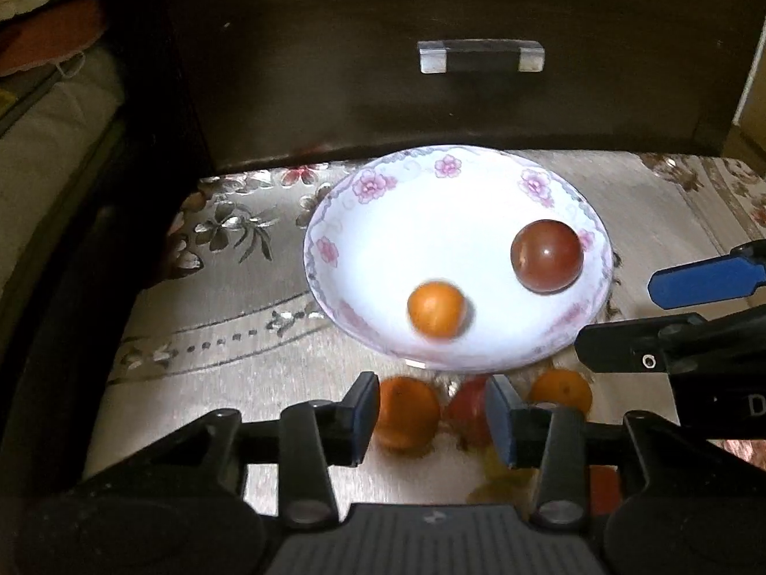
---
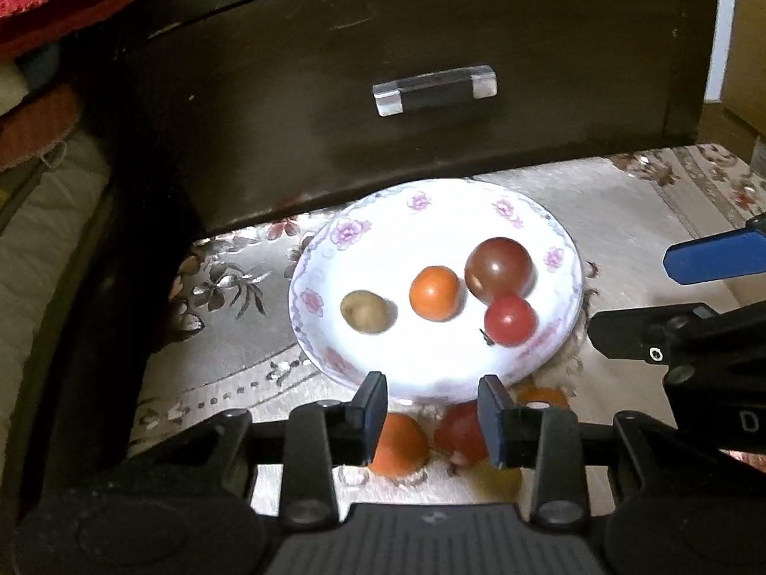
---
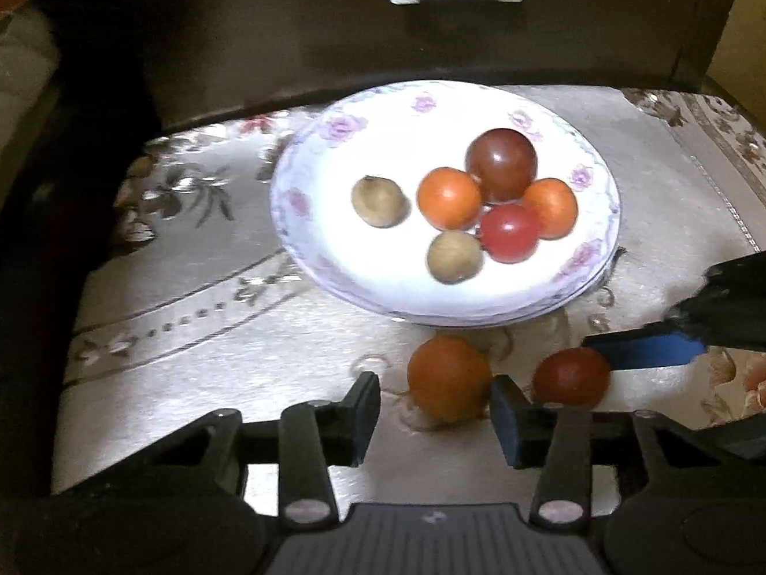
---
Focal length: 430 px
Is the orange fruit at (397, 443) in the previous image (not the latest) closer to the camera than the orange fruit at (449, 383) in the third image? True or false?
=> False.
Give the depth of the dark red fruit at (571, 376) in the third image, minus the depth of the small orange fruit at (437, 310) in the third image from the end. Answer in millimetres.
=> -69 mm.
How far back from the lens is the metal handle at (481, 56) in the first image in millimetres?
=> 271 mm.
